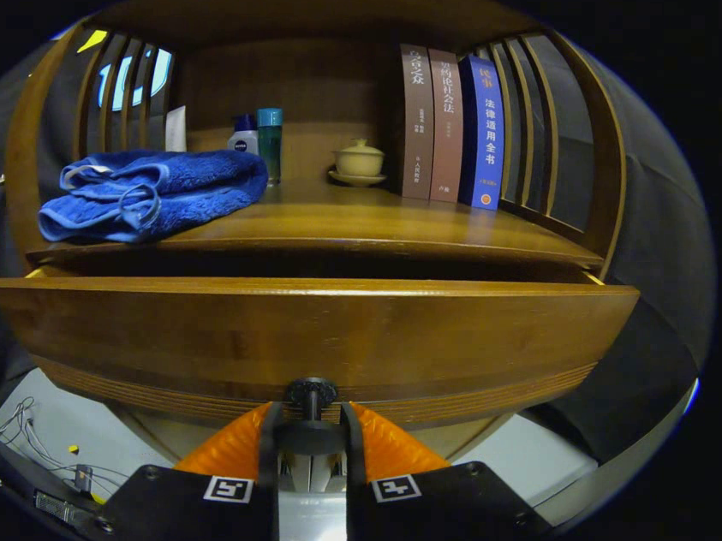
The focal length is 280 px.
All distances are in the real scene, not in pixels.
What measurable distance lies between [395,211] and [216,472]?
241mm

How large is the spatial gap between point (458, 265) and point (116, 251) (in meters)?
0.22

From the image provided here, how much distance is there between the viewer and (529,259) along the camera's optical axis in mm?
177

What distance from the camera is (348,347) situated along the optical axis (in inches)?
4.63

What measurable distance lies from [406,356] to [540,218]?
28.8 centimetres

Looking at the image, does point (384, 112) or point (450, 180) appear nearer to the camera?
point (450, 180)

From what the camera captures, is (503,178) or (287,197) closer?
(287,197)

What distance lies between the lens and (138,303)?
3.74 inches

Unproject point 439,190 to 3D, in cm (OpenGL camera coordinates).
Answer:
(10.4, 11.8, -33.9)

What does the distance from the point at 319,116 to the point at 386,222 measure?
1.141ft

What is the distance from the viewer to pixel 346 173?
0.38 meters

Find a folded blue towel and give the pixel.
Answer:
(153,193)

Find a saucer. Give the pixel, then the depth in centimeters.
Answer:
(358, 181), 38.4 centimeters

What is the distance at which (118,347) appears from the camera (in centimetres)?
10.2

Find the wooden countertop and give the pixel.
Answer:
(375, 228)

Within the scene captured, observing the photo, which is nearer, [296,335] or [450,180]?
[296,335]

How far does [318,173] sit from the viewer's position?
1.503ft

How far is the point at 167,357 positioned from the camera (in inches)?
4.23

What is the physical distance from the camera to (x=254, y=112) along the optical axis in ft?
1.27

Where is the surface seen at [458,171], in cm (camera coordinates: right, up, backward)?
(13.0, 14.7, -32.7)
